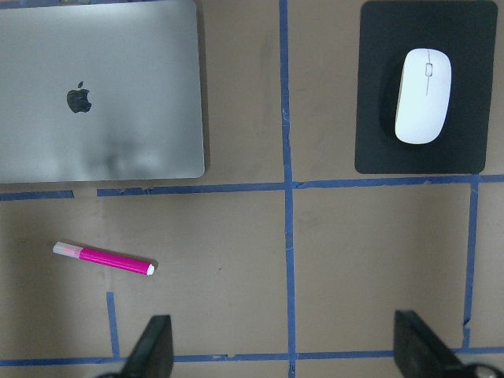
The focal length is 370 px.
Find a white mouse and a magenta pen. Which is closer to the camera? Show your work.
White mouse: at (426, 79), depth ≈ 42.5 cm
Magenta pen: at (123, 263), depth ≈ 48.7 cm
Compare the depths: 42.5 < 48.7
Closer to the camera: white mouse
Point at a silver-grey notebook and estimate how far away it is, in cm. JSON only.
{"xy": [100, 88], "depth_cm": 45.3}
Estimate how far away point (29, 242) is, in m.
0.49
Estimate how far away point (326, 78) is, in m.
0.45
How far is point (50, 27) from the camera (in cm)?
44.3
